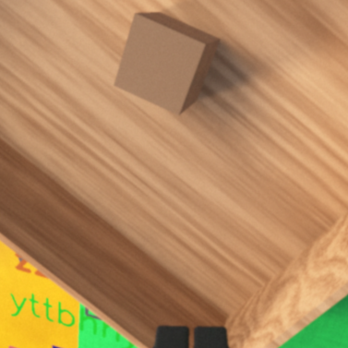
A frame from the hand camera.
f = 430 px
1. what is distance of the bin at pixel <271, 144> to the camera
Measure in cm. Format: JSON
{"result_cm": 19.5}
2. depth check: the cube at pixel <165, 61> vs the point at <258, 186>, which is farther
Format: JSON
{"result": "point at <258, 186>"}
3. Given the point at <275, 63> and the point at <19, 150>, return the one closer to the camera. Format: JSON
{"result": "point at <275, 63>"}
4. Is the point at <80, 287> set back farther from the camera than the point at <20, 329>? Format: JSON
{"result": false}
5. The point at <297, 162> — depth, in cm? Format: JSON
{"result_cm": 19.4}
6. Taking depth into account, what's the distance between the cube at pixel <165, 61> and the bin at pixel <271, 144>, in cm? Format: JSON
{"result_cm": 6.2}
